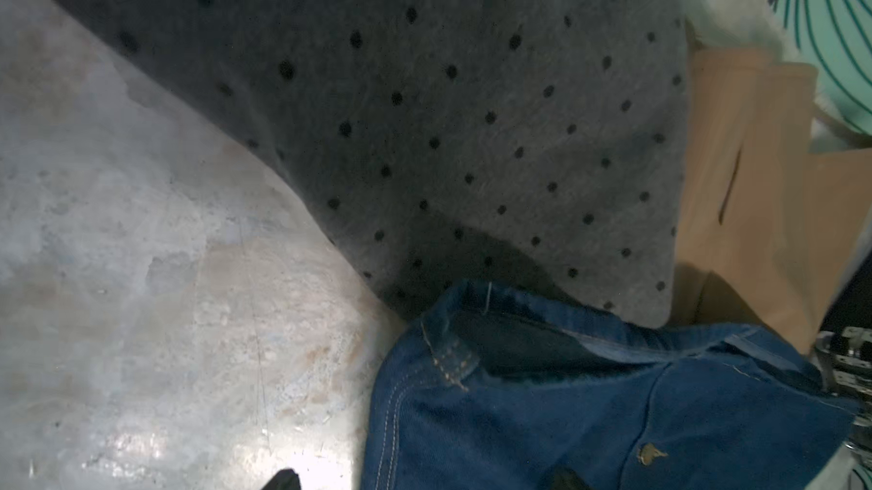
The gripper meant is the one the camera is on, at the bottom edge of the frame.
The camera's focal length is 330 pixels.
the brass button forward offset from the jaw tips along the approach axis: 0.114 m
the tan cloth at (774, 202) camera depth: 0.219 m
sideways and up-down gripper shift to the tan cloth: 0.236 m right; 0.039 m up
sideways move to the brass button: 0.178 m right
